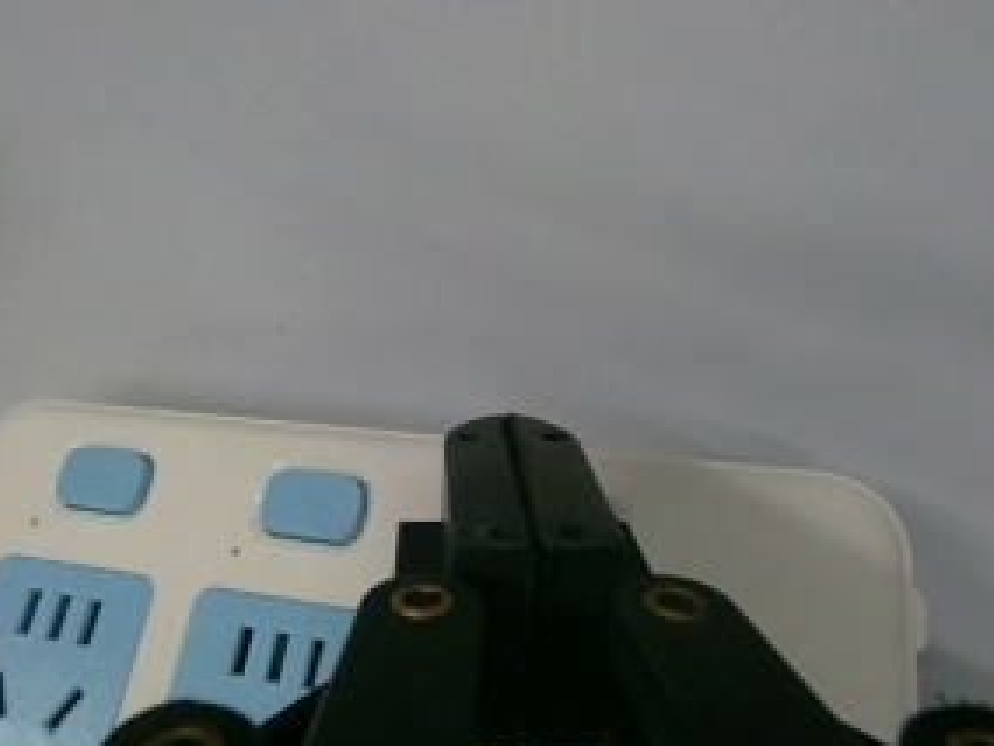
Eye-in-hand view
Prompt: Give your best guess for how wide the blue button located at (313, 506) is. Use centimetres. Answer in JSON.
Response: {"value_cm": 1.2}

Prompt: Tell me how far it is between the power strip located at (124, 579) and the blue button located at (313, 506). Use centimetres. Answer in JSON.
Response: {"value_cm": 3.6}

